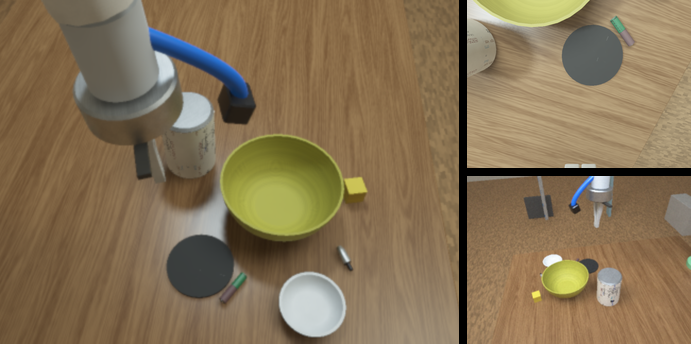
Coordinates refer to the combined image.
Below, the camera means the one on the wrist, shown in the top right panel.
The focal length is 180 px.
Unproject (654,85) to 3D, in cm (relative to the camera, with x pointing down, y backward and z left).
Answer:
(0.3, -27.0, -11.5)

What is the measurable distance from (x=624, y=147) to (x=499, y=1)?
285 mm

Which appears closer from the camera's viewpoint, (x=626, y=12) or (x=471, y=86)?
(x=626, y=12)

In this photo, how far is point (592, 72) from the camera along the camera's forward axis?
260 millimetres

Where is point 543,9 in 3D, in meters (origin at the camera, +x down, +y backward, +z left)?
(-0.093, -0.218, 0.043)

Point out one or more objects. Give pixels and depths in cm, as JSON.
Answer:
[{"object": "battery", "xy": [622, 31], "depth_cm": 23.5}, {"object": "coaster", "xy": [592, 55], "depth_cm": 25.2}]

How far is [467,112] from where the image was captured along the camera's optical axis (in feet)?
0.947

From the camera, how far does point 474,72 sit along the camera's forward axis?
22.5 cm

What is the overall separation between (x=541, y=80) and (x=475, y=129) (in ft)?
0.477

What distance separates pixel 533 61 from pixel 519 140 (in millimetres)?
142

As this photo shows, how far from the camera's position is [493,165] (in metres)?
0.322

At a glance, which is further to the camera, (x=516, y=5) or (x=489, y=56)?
(x=489, y=56)

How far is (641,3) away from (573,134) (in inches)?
8.72

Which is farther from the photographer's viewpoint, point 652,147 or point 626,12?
point 652,147

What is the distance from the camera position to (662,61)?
0.258 metres

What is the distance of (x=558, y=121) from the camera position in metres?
0.291

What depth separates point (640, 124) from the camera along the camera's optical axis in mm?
291

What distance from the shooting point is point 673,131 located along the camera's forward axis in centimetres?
118.3
